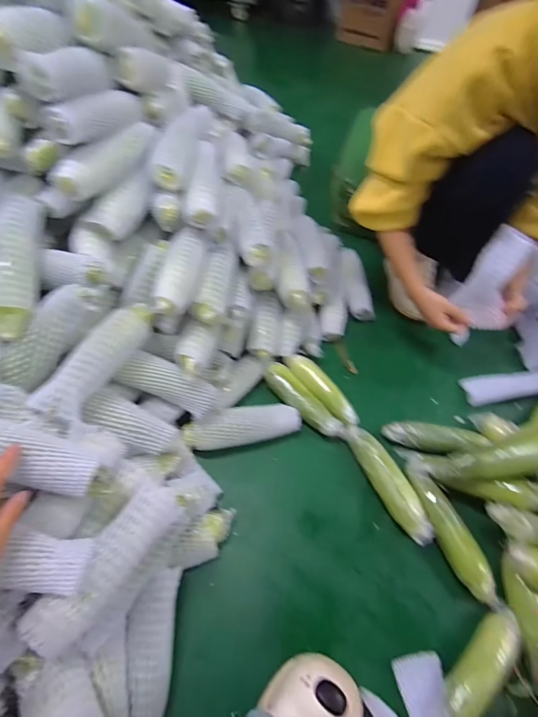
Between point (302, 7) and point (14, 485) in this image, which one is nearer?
point (14, 485)

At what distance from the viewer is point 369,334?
92.1 cm

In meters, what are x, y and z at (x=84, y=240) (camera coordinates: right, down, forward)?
(-0.318, -0.202, 0.638)

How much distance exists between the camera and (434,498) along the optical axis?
0.657 m

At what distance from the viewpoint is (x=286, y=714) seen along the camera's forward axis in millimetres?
476

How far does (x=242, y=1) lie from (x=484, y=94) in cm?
222.6

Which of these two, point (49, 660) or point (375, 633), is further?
point (375, 633)

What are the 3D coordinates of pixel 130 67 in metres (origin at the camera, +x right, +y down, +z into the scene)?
(-0.238, -0.500, 0.639)

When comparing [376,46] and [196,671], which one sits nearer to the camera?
[196,671]

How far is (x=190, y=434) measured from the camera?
0.709 metres

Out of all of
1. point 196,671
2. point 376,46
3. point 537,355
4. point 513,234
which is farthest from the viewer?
point 376,46

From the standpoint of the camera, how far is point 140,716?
1.601 ft

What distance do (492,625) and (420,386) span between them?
0.438 meters

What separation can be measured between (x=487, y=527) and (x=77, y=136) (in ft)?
3.103

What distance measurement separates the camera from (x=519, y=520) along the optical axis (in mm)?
588

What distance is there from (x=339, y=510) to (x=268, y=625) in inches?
8.78

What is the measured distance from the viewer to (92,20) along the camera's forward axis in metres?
0.586

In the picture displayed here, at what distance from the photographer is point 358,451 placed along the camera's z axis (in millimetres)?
713

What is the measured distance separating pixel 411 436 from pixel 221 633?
0.478 metres

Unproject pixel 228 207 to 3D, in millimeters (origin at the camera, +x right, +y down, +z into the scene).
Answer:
(-79, -296, 726)

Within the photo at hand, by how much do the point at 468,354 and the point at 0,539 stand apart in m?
0.918

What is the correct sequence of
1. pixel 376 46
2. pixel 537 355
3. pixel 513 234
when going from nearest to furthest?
pixel 513 234, pixel 537 355, pixel 376 46

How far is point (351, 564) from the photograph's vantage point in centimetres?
64.5
